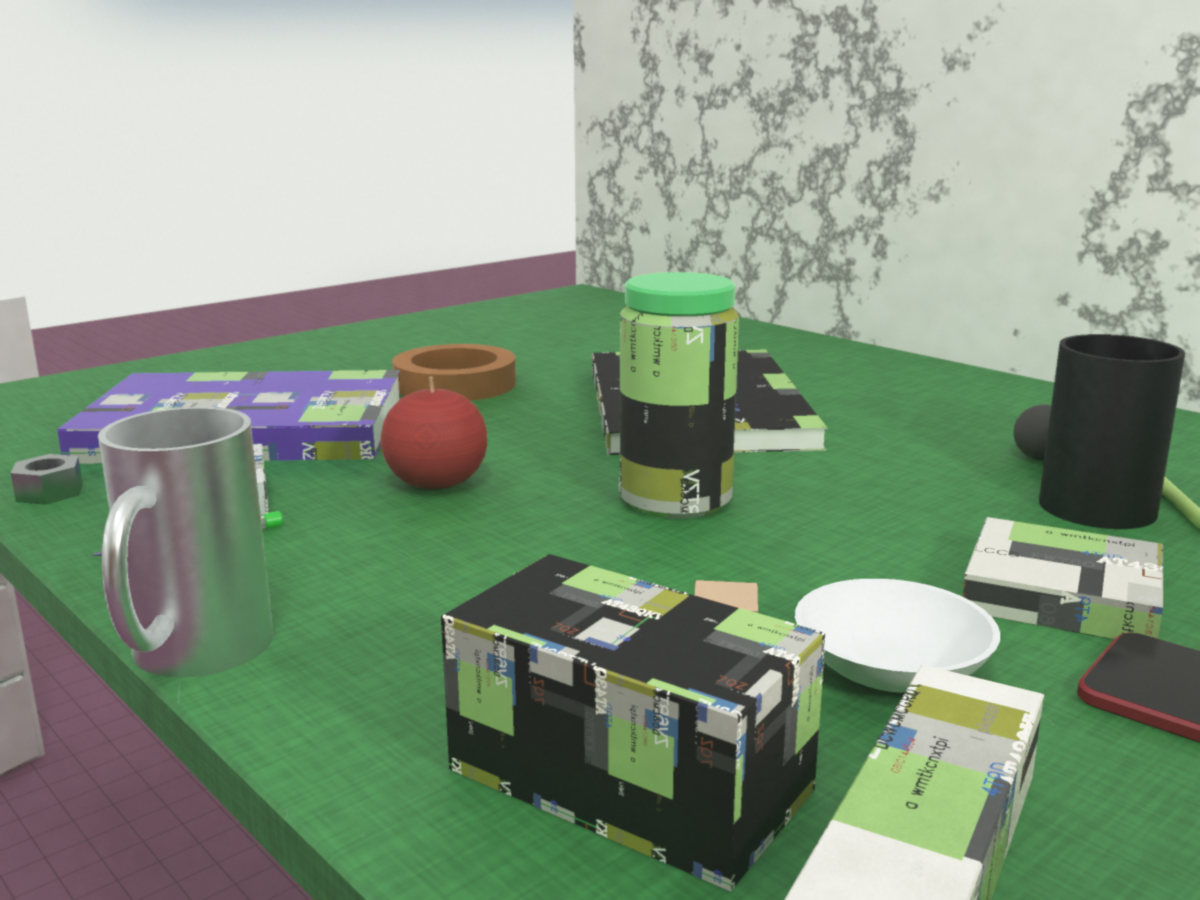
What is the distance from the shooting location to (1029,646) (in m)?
0.563

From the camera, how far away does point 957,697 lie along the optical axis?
0.444 metres

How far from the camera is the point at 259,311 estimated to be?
16.269 ft

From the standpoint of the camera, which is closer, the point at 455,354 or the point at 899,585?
the point at 899,585

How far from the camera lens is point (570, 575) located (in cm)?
47.7

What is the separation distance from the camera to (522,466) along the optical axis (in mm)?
812

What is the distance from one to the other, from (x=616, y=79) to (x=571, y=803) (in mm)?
1069

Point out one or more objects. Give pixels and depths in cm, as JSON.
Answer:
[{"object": "nut", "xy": [46, 479], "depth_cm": 74.2}]

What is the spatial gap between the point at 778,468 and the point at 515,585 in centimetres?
37.7

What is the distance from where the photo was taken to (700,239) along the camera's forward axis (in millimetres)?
1294

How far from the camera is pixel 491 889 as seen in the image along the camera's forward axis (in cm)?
40.0

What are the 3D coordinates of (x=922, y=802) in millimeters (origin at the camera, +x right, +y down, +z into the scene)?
(108, 118, 381)

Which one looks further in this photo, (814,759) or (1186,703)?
(1186,703)

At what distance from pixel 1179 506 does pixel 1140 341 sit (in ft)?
0.352

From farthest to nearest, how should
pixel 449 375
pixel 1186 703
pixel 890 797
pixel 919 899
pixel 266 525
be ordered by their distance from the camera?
pixel 449 375 > pixel 266 525 > pixel 1186 703 > pixel 890 797 > pixel 919 899

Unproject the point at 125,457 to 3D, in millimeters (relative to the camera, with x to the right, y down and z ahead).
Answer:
(-209, 3, 504)

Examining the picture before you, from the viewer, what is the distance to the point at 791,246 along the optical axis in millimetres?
1201

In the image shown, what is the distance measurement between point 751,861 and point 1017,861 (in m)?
0.097
